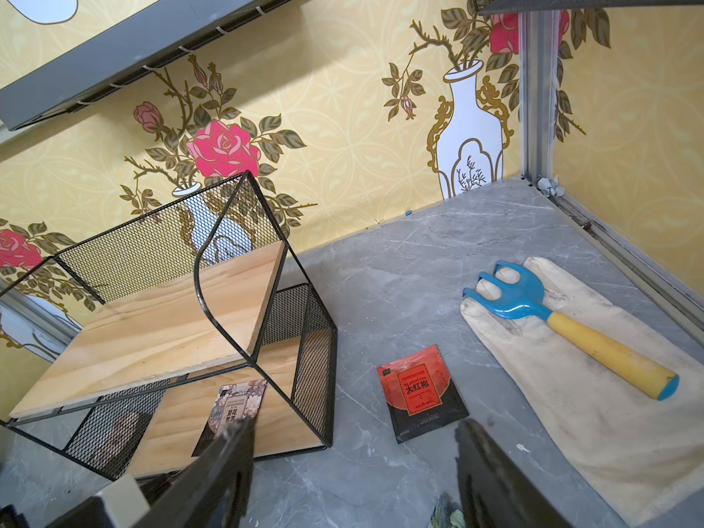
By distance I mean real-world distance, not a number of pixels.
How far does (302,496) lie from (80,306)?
30.88 inches

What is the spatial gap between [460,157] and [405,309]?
32.7 centimetres

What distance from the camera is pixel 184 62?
472 millimetres

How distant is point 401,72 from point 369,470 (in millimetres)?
537

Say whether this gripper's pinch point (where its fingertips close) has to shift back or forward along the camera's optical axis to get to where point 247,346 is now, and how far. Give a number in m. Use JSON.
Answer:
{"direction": "forward", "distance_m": 0.145}

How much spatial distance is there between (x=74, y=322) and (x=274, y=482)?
79.0 centimetres

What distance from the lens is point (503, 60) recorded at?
0.503 meters

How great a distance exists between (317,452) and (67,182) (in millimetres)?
657

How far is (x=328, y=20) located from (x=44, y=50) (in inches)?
17.18

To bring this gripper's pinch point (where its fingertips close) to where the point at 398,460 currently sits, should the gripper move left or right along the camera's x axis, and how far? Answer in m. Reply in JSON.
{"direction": "right", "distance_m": 0.047}

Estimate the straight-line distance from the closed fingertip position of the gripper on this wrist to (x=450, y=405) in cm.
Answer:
25.9

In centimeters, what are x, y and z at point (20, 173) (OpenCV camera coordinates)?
(-62.0, -15.9, 54.8)

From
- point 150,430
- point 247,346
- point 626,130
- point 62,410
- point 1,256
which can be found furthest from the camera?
point 1,256

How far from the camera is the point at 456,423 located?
30.6 centimetres

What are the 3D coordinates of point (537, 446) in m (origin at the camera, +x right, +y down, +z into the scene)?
(0.167, 0.154, 0.269)

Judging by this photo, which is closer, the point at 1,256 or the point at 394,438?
the point at 394,438

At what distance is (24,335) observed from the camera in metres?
0.708

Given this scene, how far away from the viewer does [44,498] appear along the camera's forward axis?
0.419 meters

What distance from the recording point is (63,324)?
755 millimetres

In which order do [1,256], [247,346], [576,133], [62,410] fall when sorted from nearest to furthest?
[247,346]
[62,410]
[576,133]
[1,256]

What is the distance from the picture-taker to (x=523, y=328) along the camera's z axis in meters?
0.343

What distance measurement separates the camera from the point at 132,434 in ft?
1.370

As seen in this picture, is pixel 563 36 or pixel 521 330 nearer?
pixel 521 330

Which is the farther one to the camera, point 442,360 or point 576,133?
point 576,133

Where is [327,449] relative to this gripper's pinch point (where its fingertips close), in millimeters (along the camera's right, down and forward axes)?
(-27, 143, 236)

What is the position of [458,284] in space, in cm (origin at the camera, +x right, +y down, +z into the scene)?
(15.5, 2.8, 43.2)

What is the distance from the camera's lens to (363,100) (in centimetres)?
52.0
